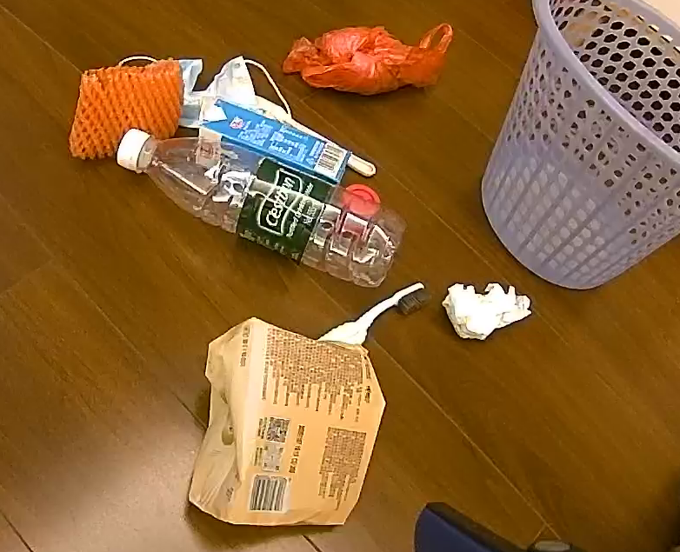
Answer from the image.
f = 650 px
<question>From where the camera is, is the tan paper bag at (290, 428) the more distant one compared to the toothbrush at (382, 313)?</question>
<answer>No</answer>
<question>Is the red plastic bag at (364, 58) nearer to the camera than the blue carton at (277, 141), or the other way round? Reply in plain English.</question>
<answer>Looking at the blue carton at (277, 141) and the red plastic bag at (364, 58), what sits nearer the lens is the blue carton.</answer>
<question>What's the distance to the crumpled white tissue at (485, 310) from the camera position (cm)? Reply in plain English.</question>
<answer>Along the camera's viewing axis, the crumpled white tissue at (485, 310) is 49.1 centimetres out.</answer>
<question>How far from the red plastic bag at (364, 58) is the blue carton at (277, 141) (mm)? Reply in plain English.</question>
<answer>The real-world distance between the blue carton at (277, 141) and the red plastic bag at (364, 58) is approximately 152 millimetres.</answer>
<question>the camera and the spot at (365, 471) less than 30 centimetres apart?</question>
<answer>No</answer>
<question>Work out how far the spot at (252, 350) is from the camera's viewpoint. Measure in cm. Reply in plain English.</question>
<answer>The depth of the spot at (252, 350) is 36.1 centimetres.</answer>
